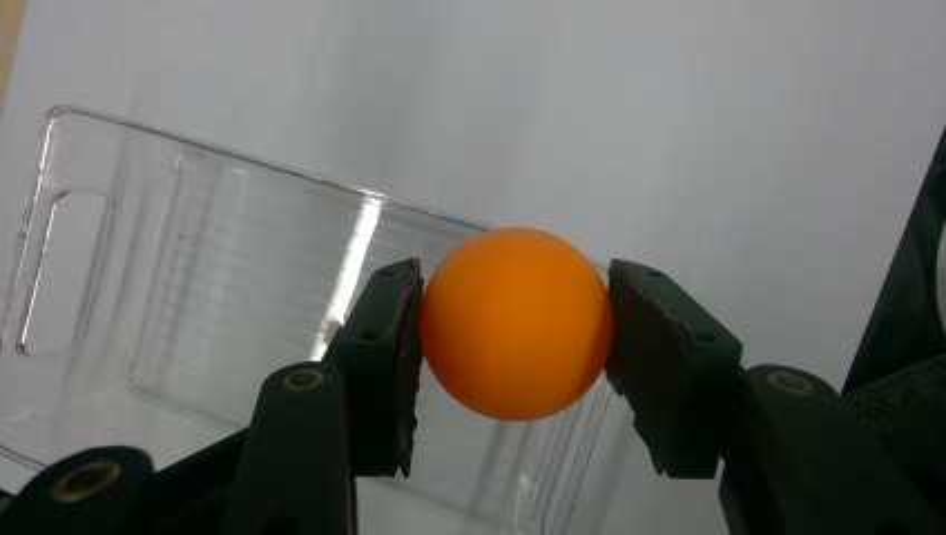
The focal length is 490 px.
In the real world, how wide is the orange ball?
3.3 cm.

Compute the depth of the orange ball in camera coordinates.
7.8 cm.

